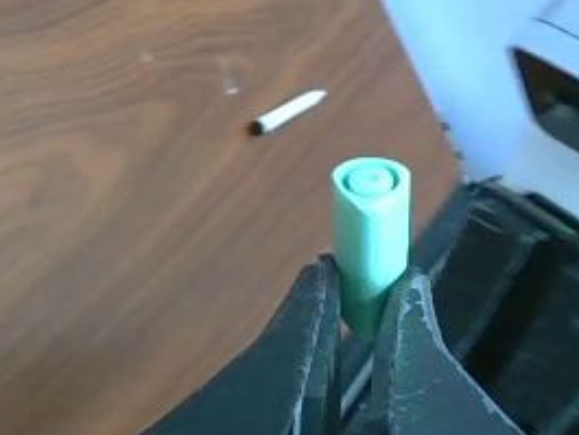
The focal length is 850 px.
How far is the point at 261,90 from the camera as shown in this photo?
0.537 meters

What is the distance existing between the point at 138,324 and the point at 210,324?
1.89 inches

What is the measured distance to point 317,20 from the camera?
1.988 ft

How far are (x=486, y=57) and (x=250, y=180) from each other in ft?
1.043

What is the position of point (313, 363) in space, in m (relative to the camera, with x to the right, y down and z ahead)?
(0.003, 0.017, 0.101)

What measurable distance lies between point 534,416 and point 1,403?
0.235m

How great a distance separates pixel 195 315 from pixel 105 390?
6.7 cm

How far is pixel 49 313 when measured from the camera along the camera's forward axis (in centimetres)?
38.8

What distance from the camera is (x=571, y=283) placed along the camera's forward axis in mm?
201

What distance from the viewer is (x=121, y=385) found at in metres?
0.407

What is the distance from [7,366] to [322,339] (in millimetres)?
287

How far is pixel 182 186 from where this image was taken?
46.7 centimetres

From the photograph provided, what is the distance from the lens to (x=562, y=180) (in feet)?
0.736

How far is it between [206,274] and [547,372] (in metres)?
0.281

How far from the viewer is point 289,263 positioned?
517 mm

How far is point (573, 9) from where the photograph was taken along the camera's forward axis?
0.641 feet

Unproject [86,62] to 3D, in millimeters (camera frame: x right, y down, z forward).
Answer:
(-100, -78, 437)

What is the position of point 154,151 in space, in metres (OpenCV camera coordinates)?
(-0.069, -0.035, 0.456)

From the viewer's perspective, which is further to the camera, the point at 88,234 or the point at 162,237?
the point at 162,237
